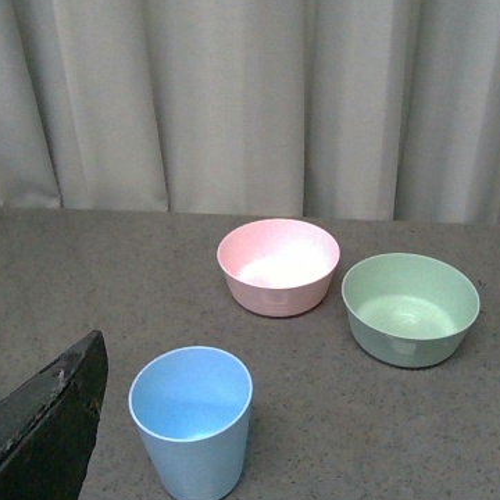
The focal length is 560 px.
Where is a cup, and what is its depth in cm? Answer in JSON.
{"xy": [190, 395], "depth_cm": 39.5}
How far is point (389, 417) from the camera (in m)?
0.428
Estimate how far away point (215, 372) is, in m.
0.388
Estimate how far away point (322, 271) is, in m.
0.562
